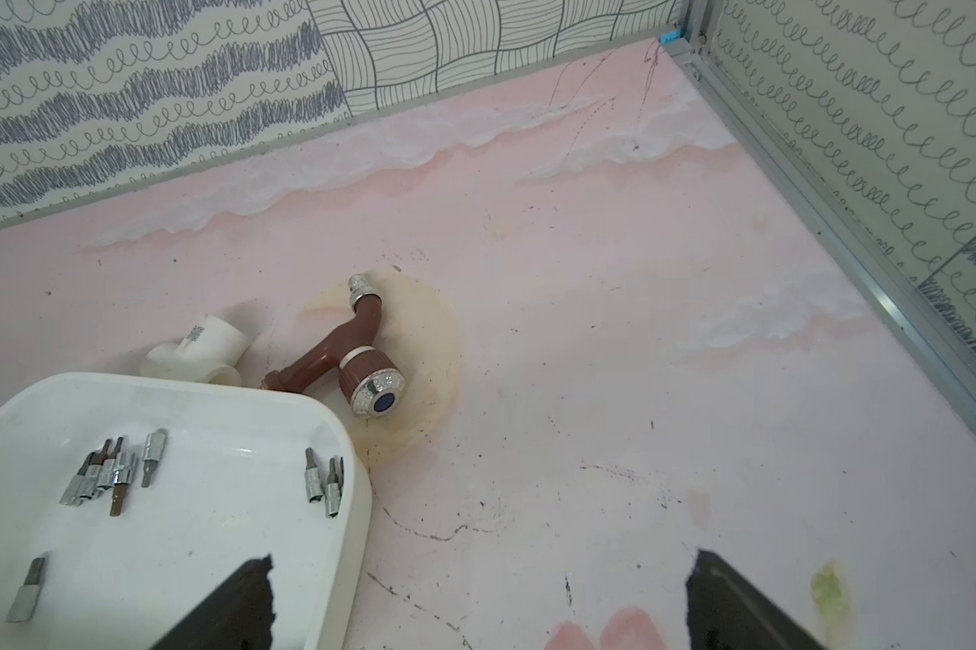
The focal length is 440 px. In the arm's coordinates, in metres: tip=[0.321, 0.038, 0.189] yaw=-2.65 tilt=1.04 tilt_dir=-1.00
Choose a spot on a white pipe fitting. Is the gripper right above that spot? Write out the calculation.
White pipe fitting: at (199, 350)
Going straight down, the gripper lands at: (519, 611)
Error right in the picture ~ -0.213 m
Error up in the picture ~ 0.144 m
Picture right, in the arm's axes = (cos(yaw), sin(yaw)) = (cos(-2.65), sin(-2.65)) = (-0.882, -0.472)
Picture up, in the arm's axes = (-sin(yaw), cos(yaw)) = (0.472, -0.882)
Move = error right * picture right + error up * picture up = -0.213 * (-0.882, -0.472) + 0.144 * (0.472, -0.882) = (0.256, -0.026) m
New position = tip + move = (0.321, 0.038) + (0.256, -0.026) = (0.577, 0.012) m
Length of the move = sqrt(0.256**2 + (-0.026)**2) = 0.257 m
Lined up (within 0.02 m)? 0.257 >= 0.02, so no
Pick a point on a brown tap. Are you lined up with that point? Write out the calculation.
Brown tap: at (357, 357)
Going straight down, the gripper lands at: (519, 611)
Error right in the picture ~ -0.098 m
Error up in the picture ~ 0.132 m
Picture right, in the arm's axes = (cos(yaw), sin(yaw)) = (cos(-2.65), sin(-2.65)) = (-0.882, -0.472)
Picture up, in the arm's axes = (-sin(yaw), cos(yaw)) = (0.472, -0.882)
Move = error right * picture right + error up * picture up = -0.098 * (-0.882, -0.472) + 0.132 * (0.472, -0.882) = (0.149, -0.070) m
New position = tip + move = (0.321, 0.038) + (0.149, -0.070) = (0.470, -0.032) m
Length of the move = sqrt(0.149**2 + (-0.070)**2) = 0.165 m
Lined up (within 0.02 m)? 0.165 >= 0.02, so no
